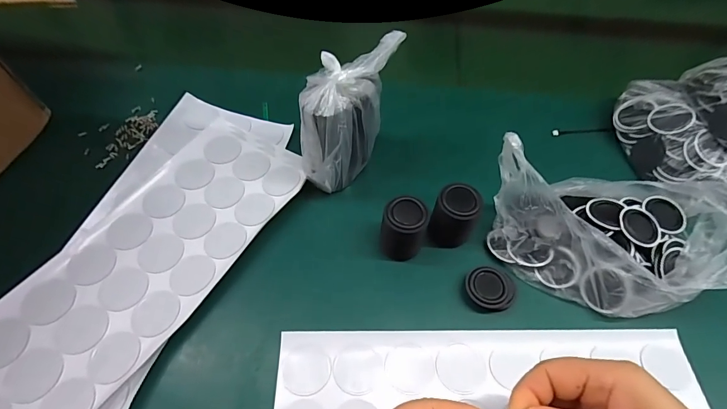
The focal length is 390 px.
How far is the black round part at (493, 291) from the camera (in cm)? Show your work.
Edges: (464, 288), (515, 288)
Actual span ≈ 4.5 cm
Span in pixels = 515 - 464 = 51 px
Distance = focal length × actual span / span in pixels = 390 × 4.5 / 51 = 34.4 cm
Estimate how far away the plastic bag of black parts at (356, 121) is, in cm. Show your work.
Edges: (385, 34), (340, 189)
Actual span ≈ 15.5 cm
Span in pixels = √((385 - 340)² + (189 - 34)²) = 161 px
Distance = focal length × actual span / span in pixels = 390 × 15.5 / 161 = 37.5 cm
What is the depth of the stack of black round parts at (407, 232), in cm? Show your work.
Edges: (403, 196), (403, 261)
Actual span ≈ 6.0 cm
Span in pixels = 261 - 196 = 65 px
Distance = focal length × actual span / span in pixels = 390 × 6.0 / 65 = 36.0 cm
